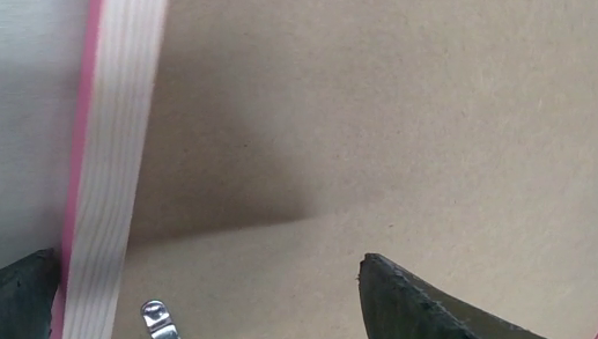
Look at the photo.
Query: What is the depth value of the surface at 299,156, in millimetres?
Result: Approximately 164 mm
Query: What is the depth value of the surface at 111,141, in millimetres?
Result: Approximately 128 mm
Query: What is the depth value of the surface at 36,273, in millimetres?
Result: Approximately 120 mm
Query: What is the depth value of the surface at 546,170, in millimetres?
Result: Approximately 237 mm
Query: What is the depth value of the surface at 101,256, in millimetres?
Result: Approximately 141 mm
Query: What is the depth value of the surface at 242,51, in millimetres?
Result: Approximately 137 mm
